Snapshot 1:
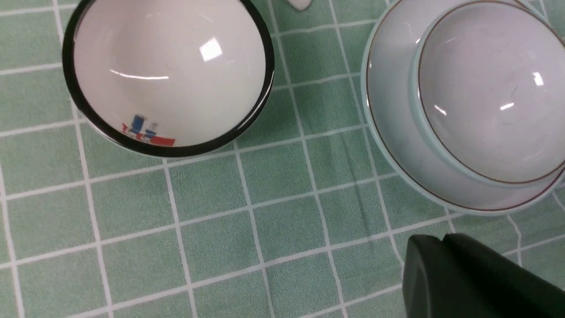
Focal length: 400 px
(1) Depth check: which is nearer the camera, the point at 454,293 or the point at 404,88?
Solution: the point at 454,293
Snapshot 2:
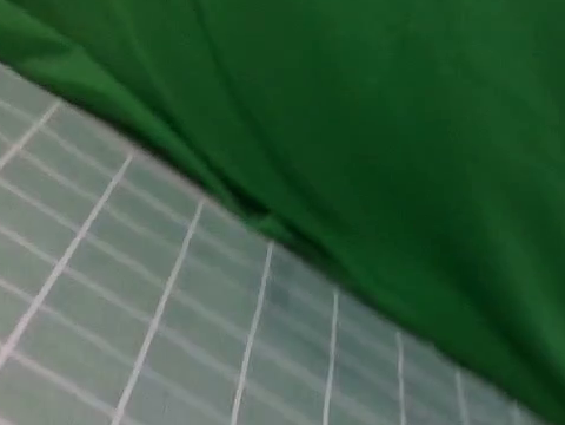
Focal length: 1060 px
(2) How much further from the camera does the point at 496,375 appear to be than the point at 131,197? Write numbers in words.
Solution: ninety-five millimetres
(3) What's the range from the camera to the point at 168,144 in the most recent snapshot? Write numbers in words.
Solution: six hundred fifty-nine millimetres
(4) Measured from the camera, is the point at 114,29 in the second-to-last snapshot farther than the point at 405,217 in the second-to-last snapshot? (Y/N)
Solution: N
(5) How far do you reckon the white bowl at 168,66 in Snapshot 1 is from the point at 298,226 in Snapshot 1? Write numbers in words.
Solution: one hundred thirty-six millimetres
